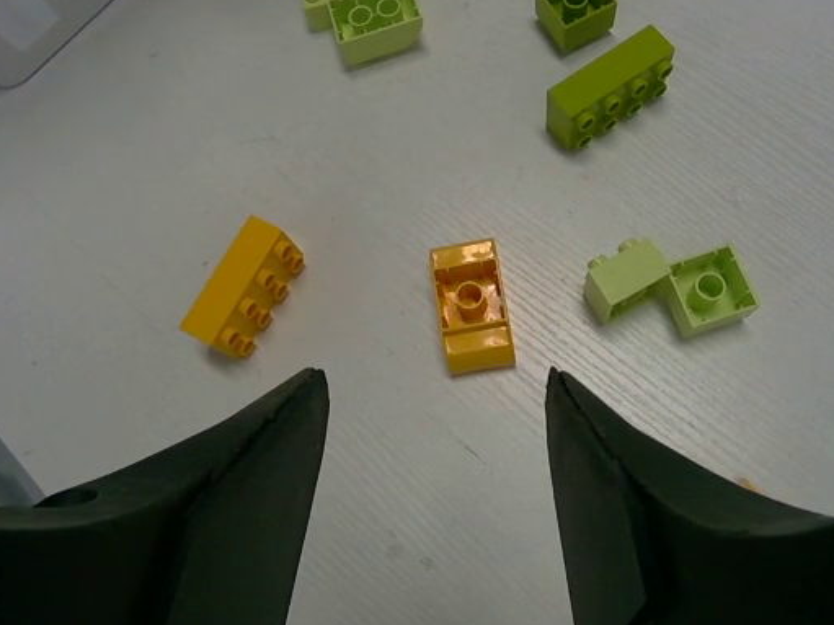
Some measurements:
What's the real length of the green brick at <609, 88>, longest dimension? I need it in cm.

7.0 centimeters

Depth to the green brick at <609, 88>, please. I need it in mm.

306 millimeters

